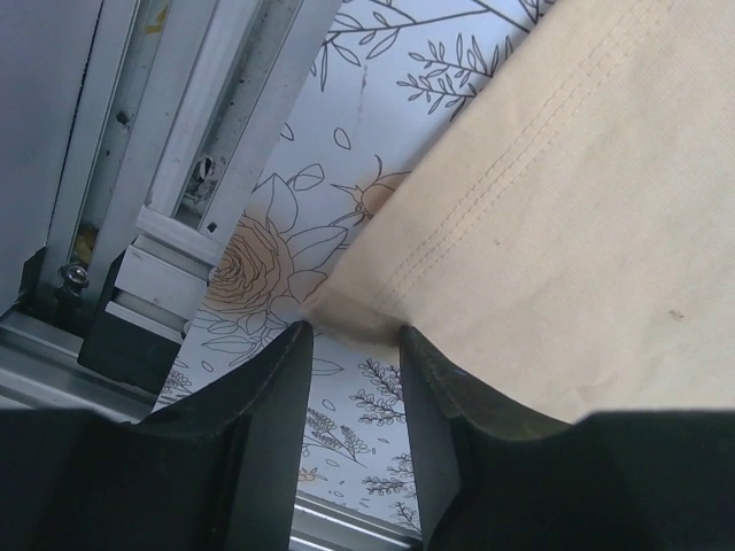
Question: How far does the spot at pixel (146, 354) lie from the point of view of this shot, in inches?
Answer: 7.3 inches

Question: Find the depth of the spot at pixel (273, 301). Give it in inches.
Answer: 5.8 inches

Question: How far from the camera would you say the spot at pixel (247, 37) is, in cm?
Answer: 12.3 centimetres

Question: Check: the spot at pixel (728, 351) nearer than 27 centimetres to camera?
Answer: yes

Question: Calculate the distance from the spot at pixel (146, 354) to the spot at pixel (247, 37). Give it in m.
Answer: 0.130 metres

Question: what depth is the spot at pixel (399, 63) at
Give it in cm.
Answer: 10.5 centimetres

